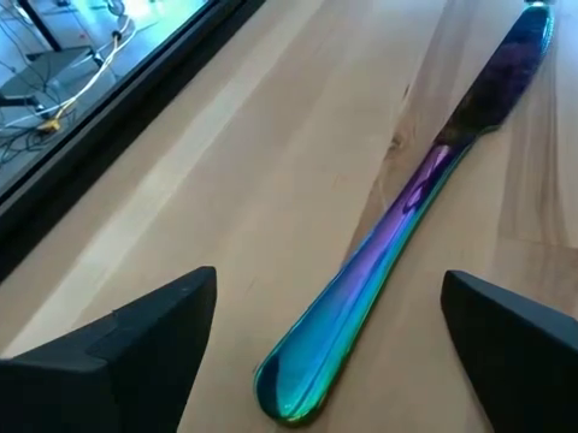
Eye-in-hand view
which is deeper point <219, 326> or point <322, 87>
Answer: point <322, 87>
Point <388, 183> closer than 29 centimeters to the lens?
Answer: yep
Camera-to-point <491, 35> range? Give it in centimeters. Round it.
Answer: 19 centimeters
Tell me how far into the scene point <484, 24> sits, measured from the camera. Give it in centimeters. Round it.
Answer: 20 centimeters
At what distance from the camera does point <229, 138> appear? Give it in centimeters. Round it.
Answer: 19 centimeters
